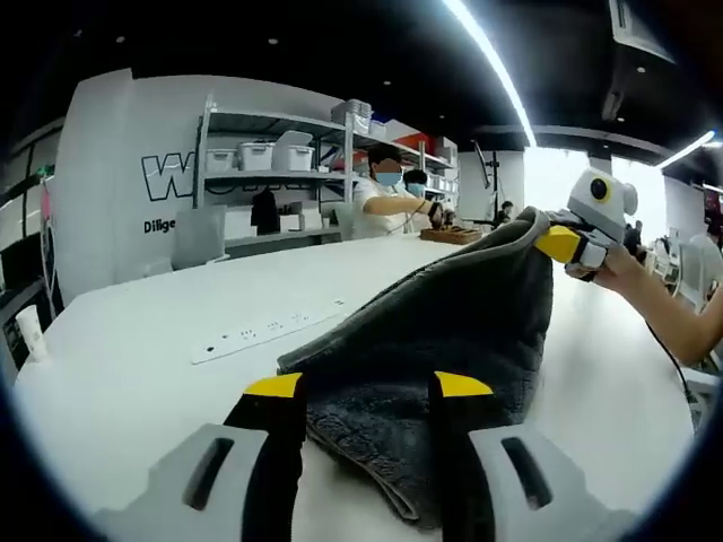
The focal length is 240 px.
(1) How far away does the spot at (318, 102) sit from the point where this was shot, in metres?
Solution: About 2.598 metres.
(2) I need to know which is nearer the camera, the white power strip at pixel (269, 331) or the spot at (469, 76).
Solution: The white power strip at pixel (269, 331).
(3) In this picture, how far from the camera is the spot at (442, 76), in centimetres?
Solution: About 236.7 centimetres.
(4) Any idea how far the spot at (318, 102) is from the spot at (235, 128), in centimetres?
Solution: About 136.2 centimetres.
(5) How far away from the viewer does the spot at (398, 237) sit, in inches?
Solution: About 49.9 inches.
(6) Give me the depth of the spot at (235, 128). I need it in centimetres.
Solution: About 176.7 centimetres.
